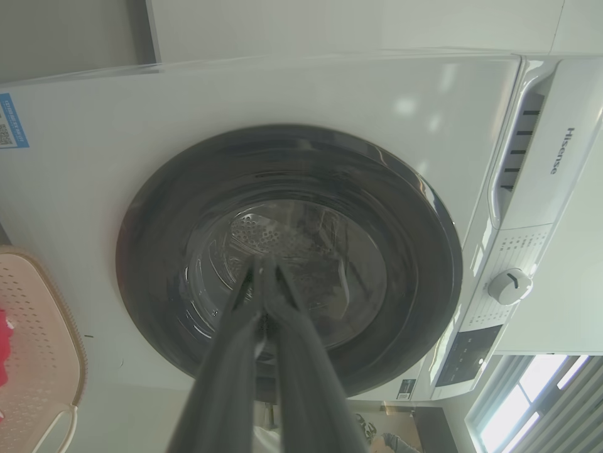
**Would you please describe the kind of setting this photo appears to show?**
It appears to be an indoor home laundry area with a bright window nearby.

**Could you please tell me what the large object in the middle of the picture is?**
It is a front-loading washing machine with a round door.

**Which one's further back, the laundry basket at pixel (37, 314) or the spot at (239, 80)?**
the laundry basket at pixel (37, 314)

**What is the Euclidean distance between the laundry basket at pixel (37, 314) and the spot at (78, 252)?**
approximately 113 mm

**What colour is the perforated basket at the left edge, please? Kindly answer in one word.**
Pink

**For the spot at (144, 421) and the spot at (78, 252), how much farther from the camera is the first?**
approximately 468 mm

